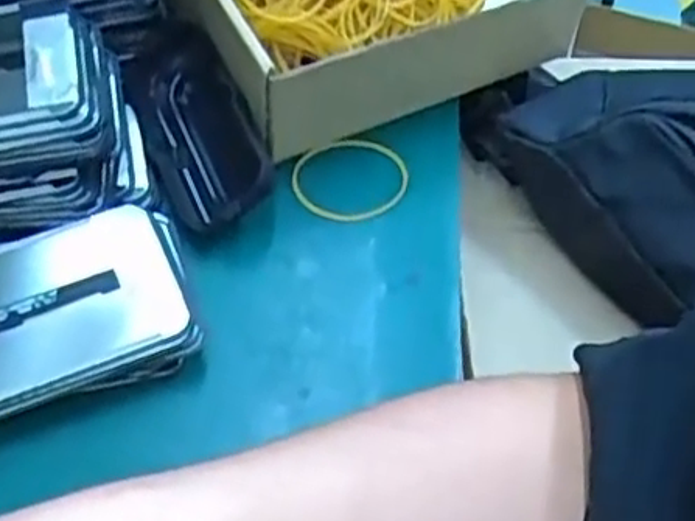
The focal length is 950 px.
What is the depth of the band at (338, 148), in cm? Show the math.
Endpoints: (291, 181), (409, 181)
Actual size ≈ 6.0 cm
Apparent size = 409 − 291 = 118 px
Depth = focal length × actual size ÷ apparent size = 950 × 6.0 ÷ 118 = 48.3 cm
